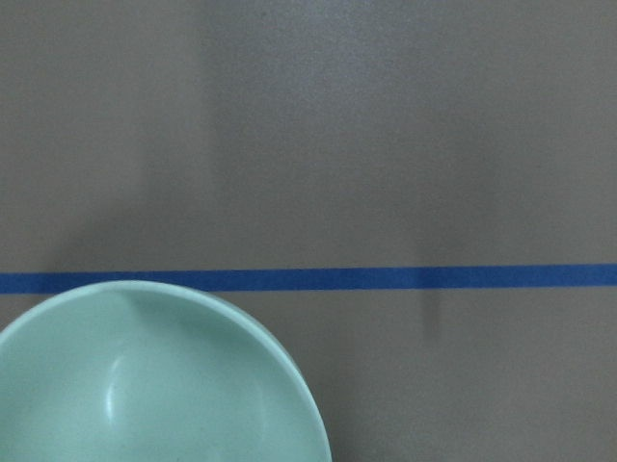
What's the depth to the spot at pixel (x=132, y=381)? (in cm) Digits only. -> 20.0
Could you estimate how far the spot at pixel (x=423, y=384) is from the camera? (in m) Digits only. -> 0.204
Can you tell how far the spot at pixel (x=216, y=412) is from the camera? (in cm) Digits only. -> 20.2
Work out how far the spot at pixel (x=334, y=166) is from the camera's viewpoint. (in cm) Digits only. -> 20.1
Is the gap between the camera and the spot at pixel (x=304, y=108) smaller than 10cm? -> No.
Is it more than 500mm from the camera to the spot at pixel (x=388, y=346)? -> No.
